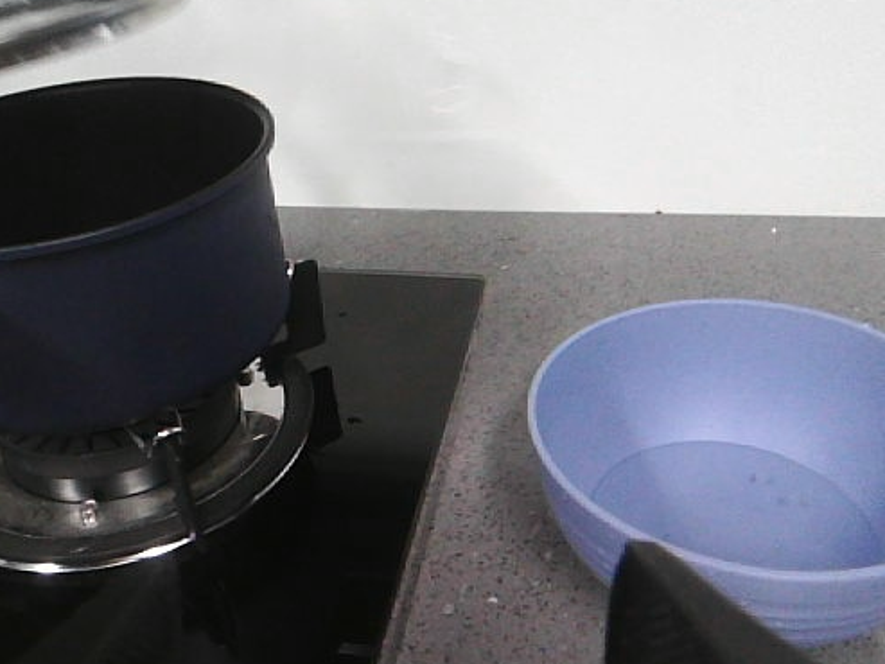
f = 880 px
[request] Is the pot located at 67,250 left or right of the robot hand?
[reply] The pot located at 67,250 is positioned to the gripper's left.
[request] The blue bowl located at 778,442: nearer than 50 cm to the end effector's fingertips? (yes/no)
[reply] yes
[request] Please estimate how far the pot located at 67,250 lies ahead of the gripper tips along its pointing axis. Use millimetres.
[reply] For the fingertips to be even with the pot located at 67,250, the arm must advance 182 mm.
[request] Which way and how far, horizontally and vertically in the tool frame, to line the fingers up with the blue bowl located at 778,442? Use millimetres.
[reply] The in-plane displacement from the gripper axis to the blue bowl located at 778,442 amounts to 159 mm right and 86 mm down.
